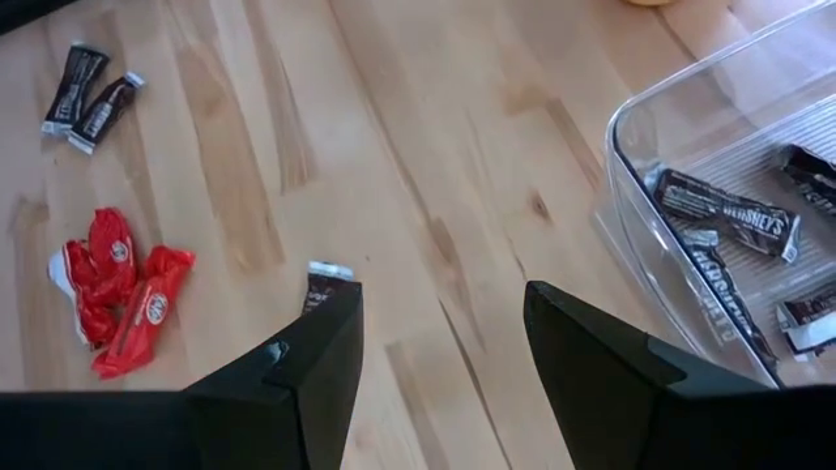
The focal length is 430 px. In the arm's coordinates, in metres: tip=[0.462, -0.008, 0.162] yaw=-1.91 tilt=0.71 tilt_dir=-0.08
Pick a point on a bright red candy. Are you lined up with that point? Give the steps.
Bright red candy: at (128, 354)
Going straight down, the gripper lands at: (492, 345)
Error right in the image ≈ -0.230 m
Error up in the image ≈ -0.005 m
Image right, in the arm's axes = (cos(yaw), sin(yaw)) = (cos(-1.91), sin(-1.91)) = (-0.333, -0.943)
Image up, in the arm's axes = (-sin(yaw), cos(yaw)) = (0.943, -0.333)
Move = error right * image right + error up * image up = -0.230 * (-0.333, -0.943) + (-0.005) * (0.943, -0.333) = (0.072, 0.219) m
Goal = tip + move = (0.462, -0.008) + (0.072, 0.219) = (0.534, 0.211) m
Distance to move = sqrt(0.072^2 + 0.219^2) = 0.231 m
Lined up (within 0.02 m)? 0.231 >= 0.02, so no
